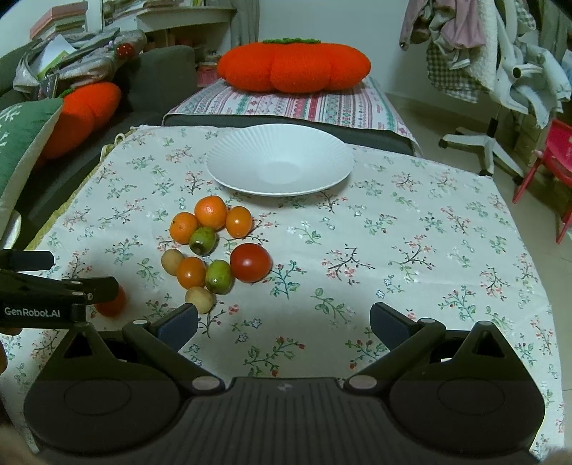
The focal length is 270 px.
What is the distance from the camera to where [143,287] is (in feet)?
0.851

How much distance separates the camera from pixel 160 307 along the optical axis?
244 millimetres

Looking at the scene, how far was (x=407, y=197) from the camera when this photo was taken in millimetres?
372

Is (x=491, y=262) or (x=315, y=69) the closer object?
(x=491, y=262)

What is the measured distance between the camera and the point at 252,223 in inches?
11.92

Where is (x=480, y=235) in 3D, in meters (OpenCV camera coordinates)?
(0.292, -0.012, 0.319)

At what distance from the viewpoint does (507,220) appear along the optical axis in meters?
0.345

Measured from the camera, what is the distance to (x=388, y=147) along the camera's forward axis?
0.482 meters

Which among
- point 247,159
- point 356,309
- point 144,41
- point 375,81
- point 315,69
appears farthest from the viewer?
point 375,81

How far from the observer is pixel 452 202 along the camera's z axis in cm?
36.9

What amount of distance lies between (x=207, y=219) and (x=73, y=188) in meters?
0.340

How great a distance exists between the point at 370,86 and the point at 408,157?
0.344 meters

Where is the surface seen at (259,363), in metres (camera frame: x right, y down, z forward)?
(-0.021, 0.100, 0.206)

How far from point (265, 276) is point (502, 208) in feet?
1.462

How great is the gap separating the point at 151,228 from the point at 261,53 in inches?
16.84

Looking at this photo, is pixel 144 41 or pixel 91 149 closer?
pixel 91 149

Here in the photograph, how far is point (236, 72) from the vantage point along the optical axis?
478 millimetres

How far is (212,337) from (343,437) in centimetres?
20.6

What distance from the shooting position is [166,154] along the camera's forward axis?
44.6cm

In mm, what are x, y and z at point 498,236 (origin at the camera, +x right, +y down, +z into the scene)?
(337, -11, 317)

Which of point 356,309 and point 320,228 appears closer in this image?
point 356,309

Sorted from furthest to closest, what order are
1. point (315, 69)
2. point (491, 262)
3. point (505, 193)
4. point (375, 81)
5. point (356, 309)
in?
1. point (505, 193)
2. point (375, 81)
3. point (315, 69)
4. point (491, 262)
5. point (356, 309)

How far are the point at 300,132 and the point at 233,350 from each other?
36.3 centimetres
